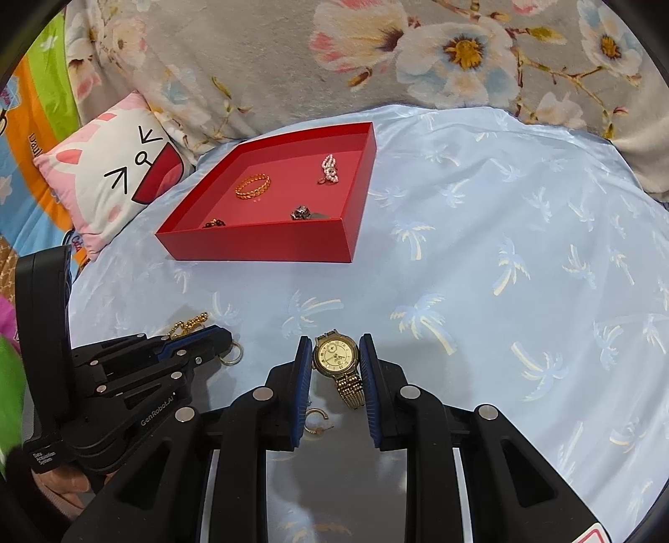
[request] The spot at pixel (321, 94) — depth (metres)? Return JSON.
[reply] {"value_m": 0.41}
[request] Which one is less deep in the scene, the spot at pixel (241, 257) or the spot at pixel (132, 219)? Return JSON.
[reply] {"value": "spot at pixel (241, 257)"}
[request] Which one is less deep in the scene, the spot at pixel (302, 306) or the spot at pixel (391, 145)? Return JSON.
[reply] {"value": "spot at pixel (302, 306)"}
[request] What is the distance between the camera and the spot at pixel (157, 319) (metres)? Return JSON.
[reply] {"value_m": 0.23}
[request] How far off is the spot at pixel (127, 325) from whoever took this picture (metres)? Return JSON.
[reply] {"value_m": 0.24}
